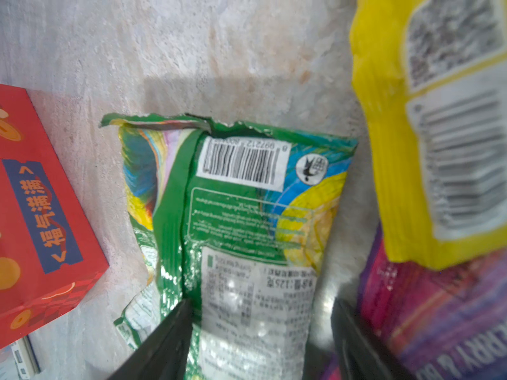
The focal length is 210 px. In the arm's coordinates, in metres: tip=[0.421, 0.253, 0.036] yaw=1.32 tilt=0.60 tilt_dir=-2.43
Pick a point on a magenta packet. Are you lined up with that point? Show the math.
Magenta packet: pixel (452, 313)
Where the gripper would land if lowered straight down: (260, 311)
Offset right in the image ≈ 0.062 m
Offset up in the image ≈ 0.025 m
Image right, in the arm's axes = (cos(yaw), sin(yaw)) = (cos(1.32), sin(1.32)) = (0.248, 0.969)
Image up, in the arm's axes = (-sin(yaw), cos(yaw)) = (-0.969, 0.248)
Move = offset right × image right + offset up × image up = 0.062 × (0.248, 0.969) + 0.025 × (-0.969, 0.248) = (-0.009, 0.066) m
New position = tip + move = (0.421, 0.253) + (-0.009, 0.066) = (0.412, 0.319) m
Distance to move = √((-0.009)² + 0.066²) = 0.067 m
Lined up (within 0.02 m)? 0.067 ≥ 0.02, so no
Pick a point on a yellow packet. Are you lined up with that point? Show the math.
Yellow packet: pixel (386, 197)
Where the gripper would land if lowered straight down: (260, 311)
Offset right in the image ≈ 0.046 m
Offset up in the image ≈ 0.052 m
Image right, in the arm's axes = (cos(yaw), sin(yaw)) = (cos(1.32), sin(1.32)) = (0.248, 0.969)
Image up, in the arm's axes = (-sin(yaw), cos(yaw)) = (-0.969, 0.248)
Move = offset right × image right + offset up × image up = 0.046 × (0.248, 0.969) + 0.052 × (-0.969, 0.248) = (-0.039, 0.057) m
New position = tip + move = (0.421, 0.253) + (-0.039, 0.057) = (0.382, 0.310) m
Distance to move = √((-0.039)² + 0.057²) = 0.069 m
Lined up (within 0.02 m)? 0.069 ≥ 0.02, so no
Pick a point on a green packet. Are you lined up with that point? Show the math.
Green packet: pixel (248, 214)
Where the gripper would land if lowered straight down: (260, 311)
Offset right in the image ≈ 0.000 m
Offset up in the image ≈ 0.043 m
Image right, in the arm's axes = (cos(yaw), sin(yaw)) = (cos(1.32), sin(1.32)) = (0.248, 0.969)
Image up, in the arm's axes = (-sin(yaw), cos(yaw)) = (-0.969, 0.248)
Move = offset right × image right + offset up × image up = 0.000 × (0.248, 0.969) + 0.043 × (-0.969, 0.248) = (-0.042, 0.011) m
New position = tip + move = (0.421, 0.253) + (-0.042, 0.011) = (0.379, 0.264) m
Distance to move = √((-0.042)² + 0.011²) = 0.043 m
Lined up (within 0.02 m)? 0.043 ≥ 0.02, so no
